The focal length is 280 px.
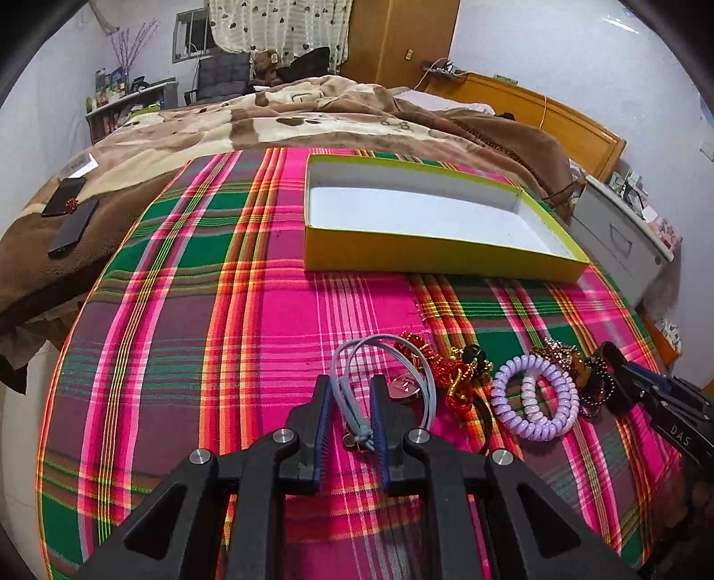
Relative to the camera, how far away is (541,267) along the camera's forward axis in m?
0.20

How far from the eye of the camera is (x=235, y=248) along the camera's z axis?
0.19 metres

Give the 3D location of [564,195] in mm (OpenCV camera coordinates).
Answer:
(680, -378, 630)

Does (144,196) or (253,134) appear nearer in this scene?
(144,196)

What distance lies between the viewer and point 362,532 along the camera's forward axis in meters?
0.09

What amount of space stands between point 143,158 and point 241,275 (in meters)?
0.58

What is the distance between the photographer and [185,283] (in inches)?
6.22

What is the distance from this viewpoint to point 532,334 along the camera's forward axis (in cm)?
17.3

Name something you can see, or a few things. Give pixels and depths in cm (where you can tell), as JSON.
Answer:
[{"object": "empty yellow-green box", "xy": [437, 254], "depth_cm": 18.1}, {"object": "purple coil tie", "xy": [531, 402]}, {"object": "grey-blue hair ties", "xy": [391, 348]}, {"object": "brown blanket", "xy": [312, 121], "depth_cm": 63.2}]

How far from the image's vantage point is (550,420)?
127mm

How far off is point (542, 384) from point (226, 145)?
686 mm

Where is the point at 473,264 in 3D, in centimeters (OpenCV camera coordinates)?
(9.0, -3.6, 19.2)

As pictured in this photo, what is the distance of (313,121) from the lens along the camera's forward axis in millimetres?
631

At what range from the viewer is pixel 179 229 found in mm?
194

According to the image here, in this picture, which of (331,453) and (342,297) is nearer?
(331,453)

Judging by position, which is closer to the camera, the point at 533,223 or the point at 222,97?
the point at 533,223

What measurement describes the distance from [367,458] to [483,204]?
324 mm

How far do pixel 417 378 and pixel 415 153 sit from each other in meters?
0.65
